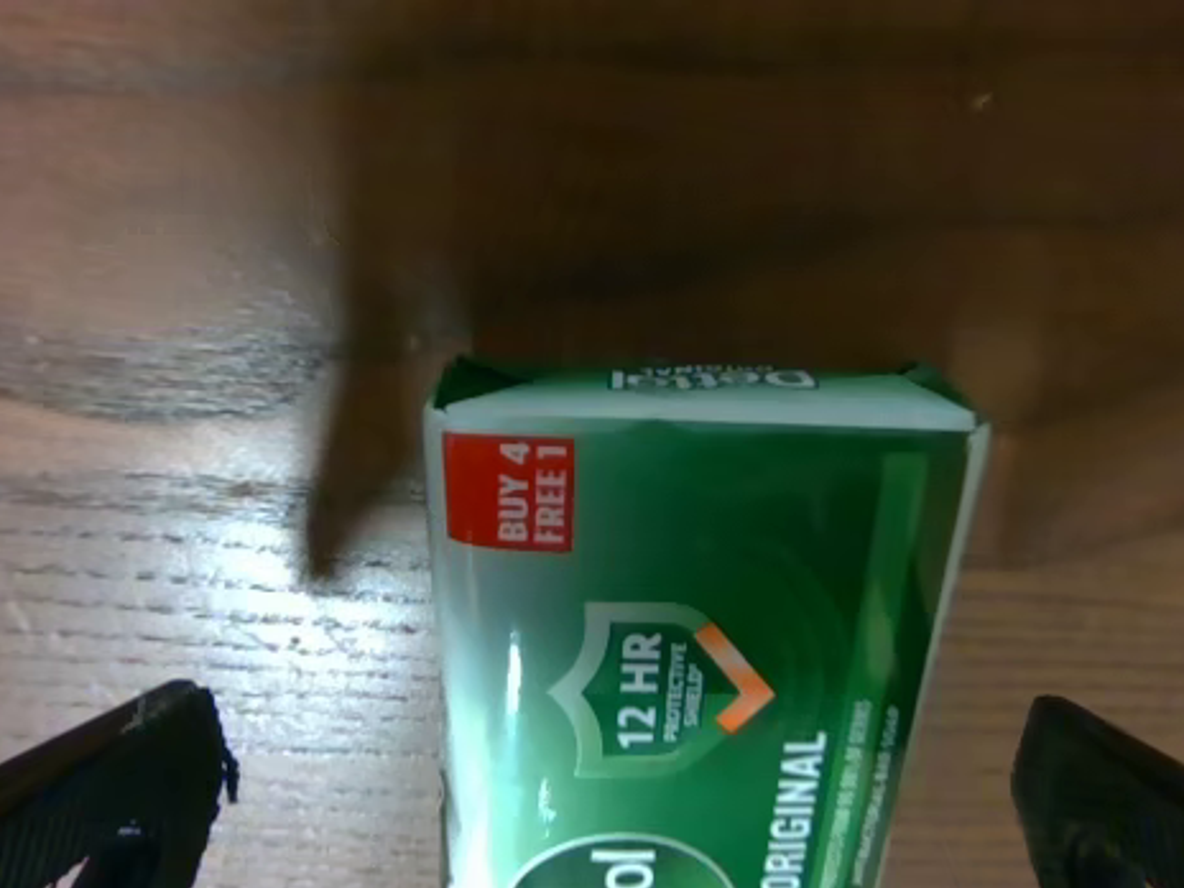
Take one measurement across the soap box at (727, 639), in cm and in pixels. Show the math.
Physical size ≈ 5.2 cm
Endpoints: (442, 639), (937, 639)
Apparent size = 937 - 442 = 495 px
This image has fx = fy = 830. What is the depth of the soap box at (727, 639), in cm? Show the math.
Depth = focal length * physical size / apparent size = 830 * 5.2 / 495 = 8.7 cm
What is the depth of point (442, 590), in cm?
8.5
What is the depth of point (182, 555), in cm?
11.1
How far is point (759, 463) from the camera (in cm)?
7.9
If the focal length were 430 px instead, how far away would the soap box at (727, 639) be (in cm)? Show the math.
Depth = focal length * physical size / apparent size = 430 * 5.2 / 495 = 4.5 cm
